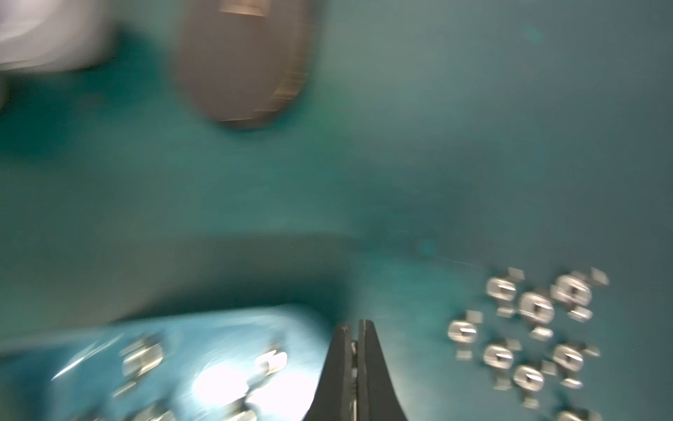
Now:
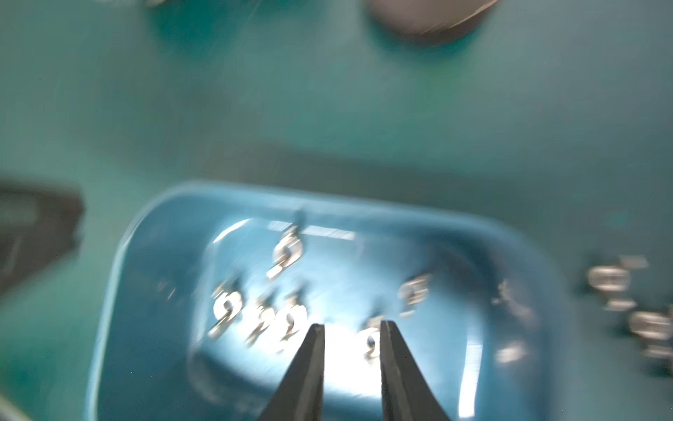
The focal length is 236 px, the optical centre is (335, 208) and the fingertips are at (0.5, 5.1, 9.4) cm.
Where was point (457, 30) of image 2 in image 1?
[281, 110]
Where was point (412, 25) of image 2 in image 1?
[230, 119]
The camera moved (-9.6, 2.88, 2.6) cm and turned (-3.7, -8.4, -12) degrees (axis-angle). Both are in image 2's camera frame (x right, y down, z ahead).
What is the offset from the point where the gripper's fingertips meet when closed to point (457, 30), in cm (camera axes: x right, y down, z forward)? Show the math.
Match in image 1: (281, 110)
Lens distortion: small
Corrected for the turn = (281, 110) rotated by (3.7, 8.4, 12) degrees = (338, 88)
Disparity in x = 338 - 457 = -119 px
Pixels from centre = 338 - 335 = 3 px
Depth = (focal length · move right - pixels from centre · move ahead) / disparity = (236 · (-9.6) - 3 · 2.6) / (-119) = (-2265.6 - 7.8) / (-119) = -2273.4 / (-119) = 19.1 cm
Right of the camera ≈ 9.8 cm
Down from the camera ≈ -13.4 cm
From the fingertips = (right, down, depth) - fingertips = (9.8, -13.4, 19.1) - (0.5, 5.1, 9.4) = (9.3, -18.5, 9.7) cm
Between the fingers? no
